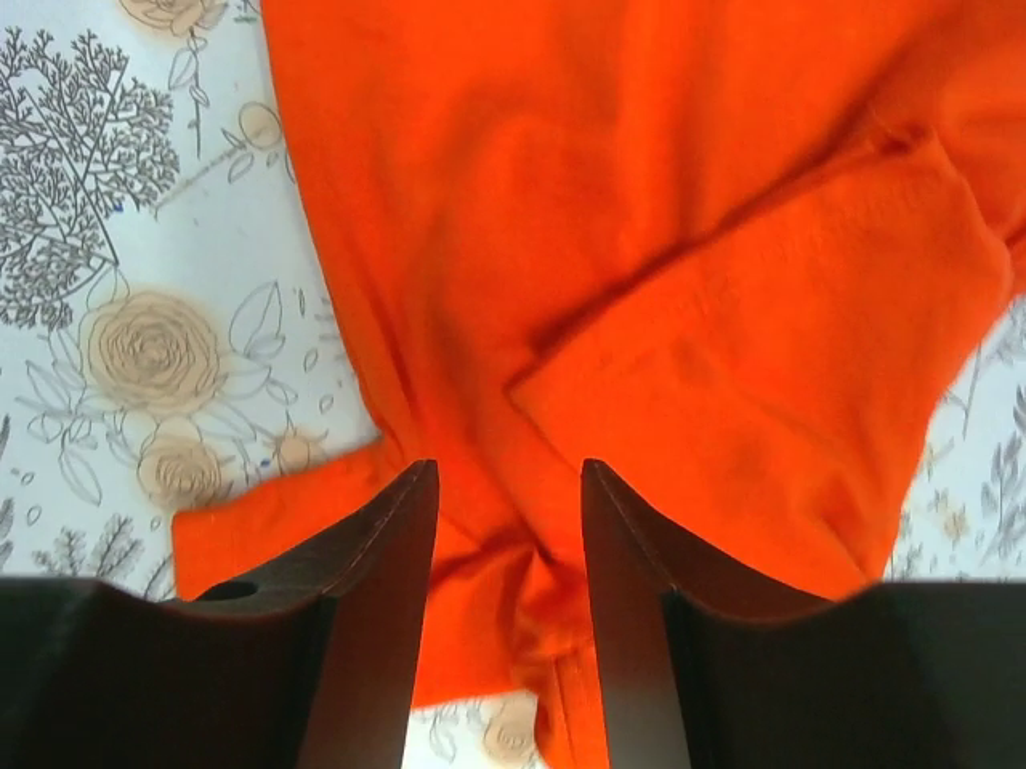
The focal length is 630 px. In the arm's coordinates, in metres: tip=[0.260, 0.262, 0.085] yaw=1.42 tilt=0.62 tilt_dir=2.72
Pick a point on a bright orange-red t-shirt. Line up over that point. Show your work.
Bright orange-red t-shirt: at (696, 244)
Where the gripper would land: (476, 403)
Offset right in the image ~ 0.073 m
Offset up in the image ~ 0.050 m
Image right, in the arm's axes = (cos(yaw), sin(yaw)) = (cos(1.42), sin(1.42)) = (0.150, 0.989)
Image up, in the arm's axes = (-sin(yaw), cos(yaw)) = (-0.989, 0.150)
Move = offset right * image right + offset up * image up = 0.073 * (0.150, 0.989) + 0.050 * (-0.989, 0.150) = (-0.038, 0.080) m
New position = tip + move = (0.260, 0.262) + (-0.038, 0.080) = (0.222, 0.342) m
Length of the move = sqrt((-0.038)**2 + 0.080**2) = 0.089 m
Lined up before moving (within 0.02 m)? 0.089 >= 0.02, so no
